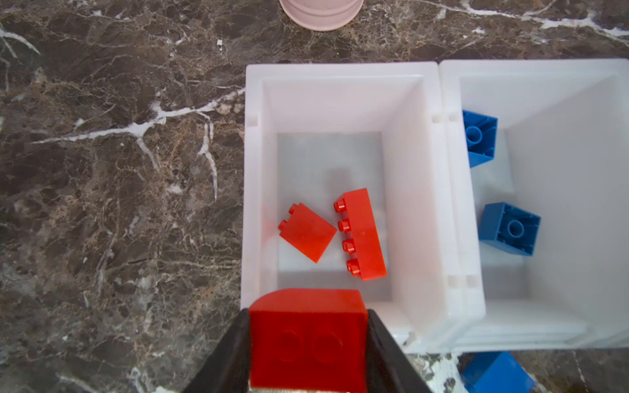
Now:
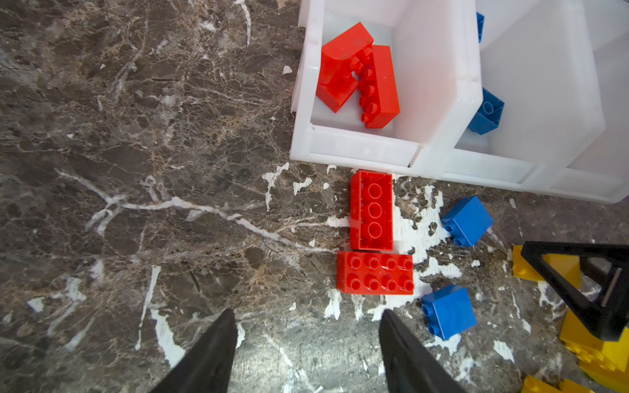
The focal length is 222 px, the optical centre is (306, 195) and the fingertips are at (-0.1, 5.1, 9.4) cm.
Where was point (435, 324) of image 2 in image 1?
out of view
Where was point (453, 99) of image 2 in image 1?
[441, 312]
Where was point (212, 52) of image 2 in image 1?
[181, 218]
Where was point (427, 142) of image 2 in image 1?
[420, 332]
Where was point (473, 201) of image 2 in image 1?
[502, 358]
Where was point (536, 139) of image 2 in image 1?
[590, 289]
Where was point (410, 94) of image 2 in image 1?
[400, 242]
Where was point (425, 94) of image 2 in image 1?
[413, 262]
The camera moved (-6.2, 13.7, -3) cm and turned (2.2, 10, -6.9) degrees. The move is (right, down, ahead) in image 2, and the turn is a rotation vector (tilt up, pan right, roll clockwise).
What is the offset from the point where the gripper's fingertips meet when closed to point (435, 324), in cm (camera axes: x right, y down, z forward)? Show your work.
Match in image 1: out of view, so can't triangulate
Depth by eye ~ 19.9 cm
Right of the camera ~ 11.6 cm
Down from the camera ~ 10.8 cm
From the fingertips = (right, down, depth) - fingertips = (11.6, 10.8, 19.9) - (-0.1, 5.1, 9.4) = (11.7, 5.7, 10.5) cm
If I closed now, would that point be between the fingertips? no
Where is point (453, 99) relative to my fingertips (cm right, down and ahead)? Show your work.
Match in image 1: (441, 312)
Lens distortion: small
With the camera's turn undone = (441, 312) rotated by (-2.2, -10, 6.9) degrees = (381, 326)
Parallax in y = 326 - 99 = 227 px
Pixels from centre = 326 - 195 = 131 px
Depth = (focal length * move down - pixels from centre * move ahead) / parallax = (222 * 13.7 - 131 * (-3)) / 227 = (3041.4 - (-393)) / 227 = 3434.4 / 227 = 15.1 cm
Right of the camera ~ 10.0 cm
Down from the camera ~ -6.2 cm
From the fingertips = (right, down, depth) - fingertips = (10.0, -6.2, 15.1) - (-0.1, 5.1, 9.4) = (10.1, -11.3, 5.7) cm
If I closed now, would that point be between the fingertips? no
